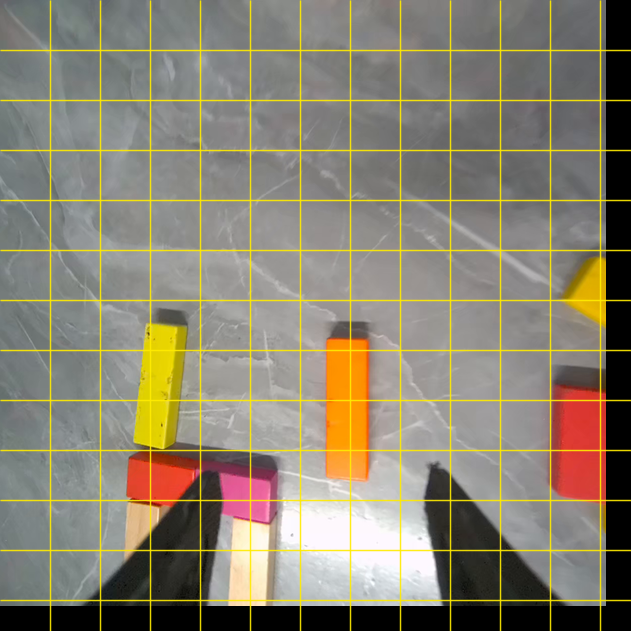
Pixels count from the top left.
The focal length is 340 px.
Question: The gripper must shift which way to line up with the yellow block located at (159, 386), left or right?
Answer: It's left for the yellow block located at (159, 386).

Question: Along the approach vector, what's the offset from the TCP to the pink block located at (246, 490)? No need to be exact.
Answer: I'd say 97 millimeters.

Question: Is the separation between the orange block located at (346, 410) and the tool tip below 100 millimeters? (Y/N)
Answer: N.

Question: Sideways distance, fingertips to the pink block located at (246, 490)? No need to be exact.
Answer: Probably 46 millimeters left.

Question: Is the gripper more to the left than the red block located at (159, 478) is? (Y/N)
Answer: N.

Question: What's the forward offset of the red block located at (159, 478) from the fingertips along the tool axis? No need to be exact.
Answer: 110 millimeters from the fingertips.

